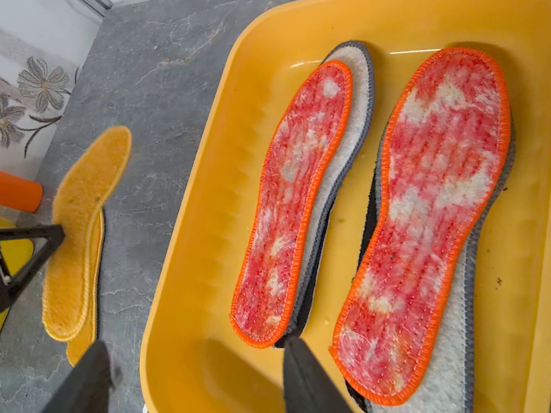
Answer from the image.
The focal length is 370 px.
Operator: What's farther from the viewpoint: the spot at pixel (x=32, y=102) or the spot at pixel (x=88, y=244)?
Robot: the spot at pixel (x=32, y=102)
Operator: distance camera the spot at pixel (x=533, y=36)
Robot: 11.2 inches
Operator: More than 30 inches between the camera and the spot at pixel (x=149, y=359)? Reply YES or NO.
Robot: NO
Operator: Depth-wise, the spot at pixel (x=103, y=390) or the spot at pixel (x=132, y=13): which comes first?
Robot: the spot at pixel (x=103, y=390)
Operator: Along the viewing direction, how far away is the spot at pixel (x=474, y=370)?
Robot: 10.4 inches
